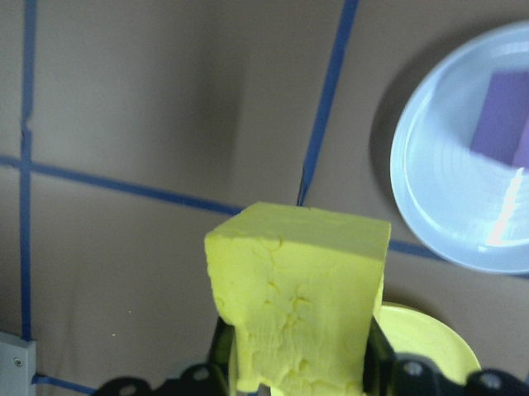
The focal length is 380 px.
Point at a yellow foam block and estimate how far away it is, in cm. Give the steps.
Position in the image: (294, 271)
Edges: (213, 292), (373, 310)
Size in pixels = sqrt((373 - 213)^2 + (310 - 292)^2) = 161 px
Real size ≈ 5.5 cm
Distance = focal length * real size / size in pixels = 380 * 5.5 / 161 = 13.0 cm
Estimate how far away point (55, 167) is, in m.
0.338
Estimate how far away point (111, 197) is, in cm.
33.9
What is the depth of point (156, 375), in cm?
39.3
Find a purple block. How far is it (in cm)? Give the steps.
Position in the image: (500, 139)
Edges: (499, 72), (499, 161)
Size in pixels = 161 - 72 = 89 px
Real size ≈ 6.4 cm
Distance = focal length * real size / size in pixels = 380 * 6.4 / 89 = 27.3 cm
